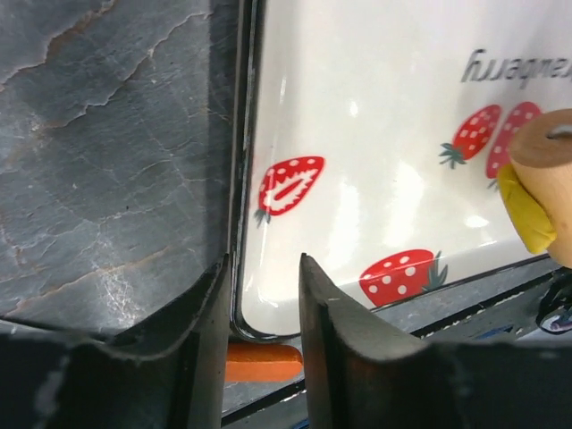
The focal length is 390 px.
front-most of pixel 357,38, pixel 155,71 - Pixel 155,71.
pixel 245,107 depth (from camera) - 6.0 inches.
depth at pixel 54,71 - 4.8 inches.
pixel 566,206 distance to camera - 7.8 inches.
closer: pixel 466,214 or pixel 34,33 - Pixel 34,33.
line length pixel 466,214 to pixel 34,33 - 10.5 inches.
